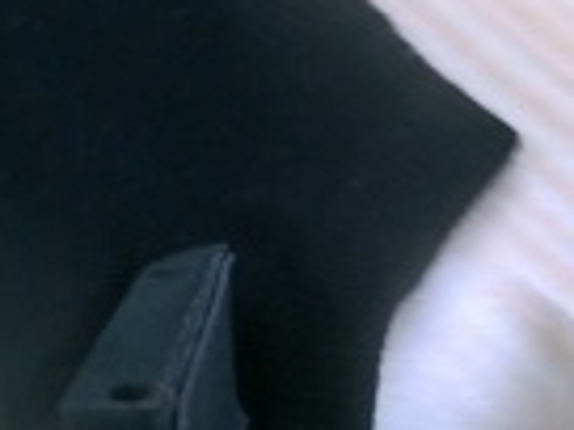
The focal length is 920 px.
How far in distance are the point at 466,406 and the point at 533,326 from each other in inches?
0.55

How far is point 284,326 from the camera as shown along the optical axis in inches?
4.19

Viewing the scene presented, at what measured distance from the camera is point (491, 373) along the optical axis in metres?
0.113

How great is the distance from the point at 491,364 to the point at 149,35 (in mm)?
58

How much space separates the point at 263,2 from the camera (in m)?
0.121

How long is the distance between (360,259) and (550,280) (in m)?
0.025

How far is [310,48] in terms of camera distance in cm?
12.7

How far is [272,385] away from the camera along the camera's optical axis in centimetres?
10.0

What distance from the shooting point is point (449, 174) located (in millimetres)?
122

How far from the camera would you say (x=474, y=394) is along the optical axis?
0.112 m

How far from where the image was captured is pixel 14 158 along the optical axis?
103mm

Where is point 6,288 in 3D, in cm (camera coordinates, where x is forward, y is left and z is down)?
(9.8, 2.9, 0.8)

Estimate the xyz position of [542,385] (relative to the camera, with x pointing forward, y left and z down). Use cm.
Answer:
(11.3, -3.2, 2.2)

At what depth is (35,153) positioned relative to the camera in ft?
0.340

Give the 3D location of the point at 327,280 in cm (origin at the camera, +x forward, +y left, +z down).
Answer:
(11.6, -0.5, 0.8)

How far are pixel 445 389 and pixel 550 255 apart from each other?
2.3 cm
